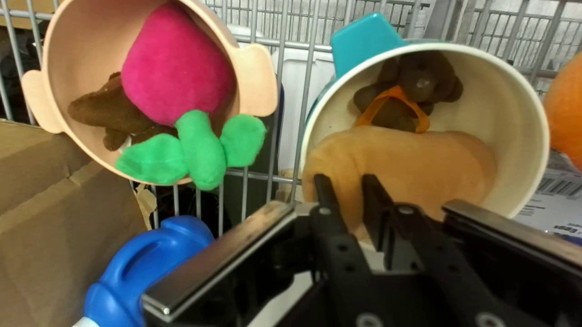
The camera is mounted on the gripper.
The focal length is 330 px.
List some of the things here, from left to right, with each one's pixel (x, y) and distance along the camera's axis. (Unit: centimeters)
cardboard box: [64, 216], 21.7 cm
brown plush toy: [109, 107], 19.8 cm
blue plastic bottle: [114, 300], 21.5 cm
magenta plush beet: [173, 71], 18.1 cm
brown plush toy: [407, 89], 18.3 cm
teal and white pot: [497, 106], 17.2 cm

